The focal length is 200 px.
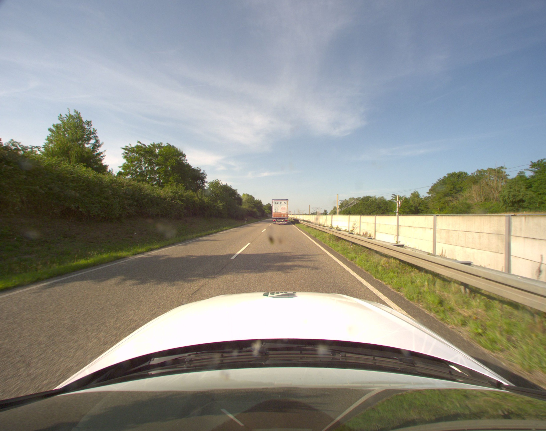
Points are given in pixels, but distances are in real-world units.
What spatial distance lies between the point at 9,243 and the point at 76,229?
3305mm

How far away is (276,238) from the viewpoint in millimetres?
13830

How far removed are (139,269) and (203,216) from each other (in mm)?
25075

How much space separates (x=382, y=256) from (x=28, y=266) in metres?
11.8

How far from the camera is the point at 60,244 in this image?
343 inches

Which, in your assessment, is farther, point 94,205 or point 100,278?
point 94,205

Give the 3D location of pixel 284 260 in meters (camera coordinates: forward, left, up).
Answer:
(7.08, -0.26, -1.56)

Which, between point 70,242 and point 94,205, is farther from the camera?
point 94,205

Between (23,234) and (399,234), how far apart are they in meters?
25.8

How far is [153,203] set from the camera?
63.4ft

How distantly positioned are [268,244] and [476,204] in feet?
202

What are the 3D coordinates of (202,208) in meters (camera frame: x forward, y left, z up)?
(29.62, 10.80, 0.87)

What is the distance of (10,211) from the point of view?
900cm

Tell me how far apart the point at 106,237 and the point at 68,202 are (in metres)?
2.74

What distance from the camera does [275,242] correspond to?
11.8 meters

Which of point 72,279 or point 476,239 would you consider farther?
point 476,239

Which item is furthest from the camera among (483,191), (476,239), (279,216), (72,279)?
(483,191)

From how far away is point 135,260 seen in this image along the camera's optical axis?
7.34m

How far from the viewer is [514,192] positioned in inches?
1775

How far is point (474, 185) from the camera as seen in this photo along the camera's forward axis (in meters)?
63.4

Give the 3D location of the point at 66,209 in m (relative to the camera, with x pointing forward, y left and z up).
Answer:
(11.09, 11.43, 0.25)

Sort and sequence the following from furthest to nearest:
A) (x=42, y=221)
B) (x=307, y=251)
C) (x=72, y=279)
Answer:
(x=42, y=221), (x=307, y=251), (x=72, y=279)

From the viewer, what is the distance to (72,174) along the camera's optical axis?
45.3 ft
